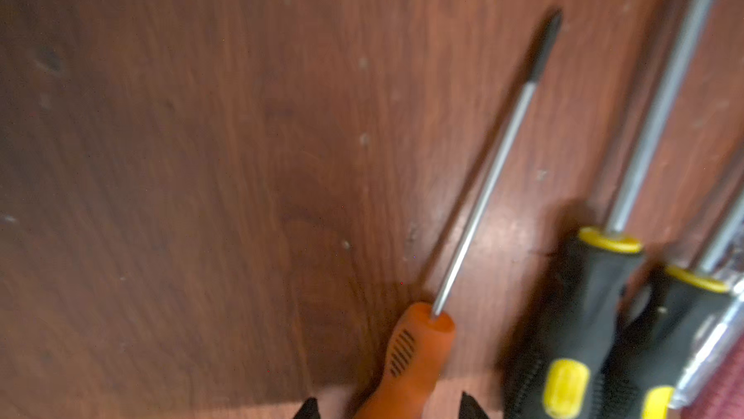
Q1. Give me the fingertip distance to the orange screwdriver at (408, 371). I need it in m.
A1. 0.017 m

